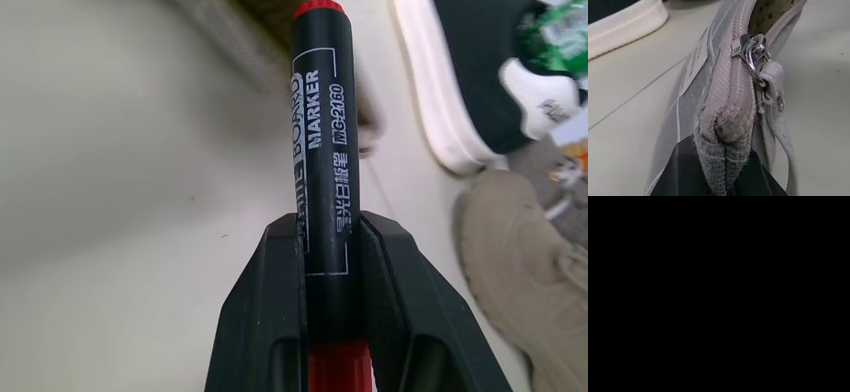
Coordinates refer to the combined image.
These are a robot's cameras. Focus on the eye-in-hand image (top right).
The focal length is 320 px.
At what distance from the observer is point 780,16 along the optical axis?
0.137m

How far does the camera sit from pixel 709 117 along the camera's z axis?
0.213 feet

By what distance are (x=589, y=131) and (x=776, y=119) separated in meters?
0.190

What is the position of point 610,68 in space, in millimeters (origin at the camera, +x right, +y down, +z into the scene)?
(-115, -32, 329)

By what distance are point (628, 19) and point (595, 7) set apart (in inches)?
1.50

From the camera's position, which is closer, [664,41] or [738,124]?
[738,124]

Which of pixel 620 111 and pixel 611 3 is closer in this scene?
pixel 620 111

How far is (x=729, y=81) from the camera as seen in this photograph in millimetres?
74

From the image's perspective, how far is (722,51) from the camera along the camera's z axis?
8.7 centimetres

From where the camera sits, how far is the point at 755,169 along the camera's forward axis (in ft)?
0.230

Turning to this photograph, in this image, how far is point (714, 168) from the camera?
0.066 m

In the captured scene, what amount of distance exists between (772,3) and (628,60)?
8.75 inches

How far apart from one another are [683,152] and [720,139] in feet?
0.038

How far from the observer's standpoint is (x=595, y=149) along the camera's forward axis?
21.8 cm

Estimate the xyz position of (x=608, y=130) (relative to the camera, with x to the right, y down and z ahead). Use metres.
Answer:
(-0.084, 0.025, 0.235)

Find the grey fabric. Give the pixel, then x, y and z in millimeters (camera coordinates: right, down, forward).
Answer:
(742, 88), at (5, -2, 72)

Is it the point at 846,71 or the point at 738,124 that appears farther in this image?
the point at 846,71

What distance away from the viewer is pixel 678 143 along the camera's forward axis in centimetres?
7.6
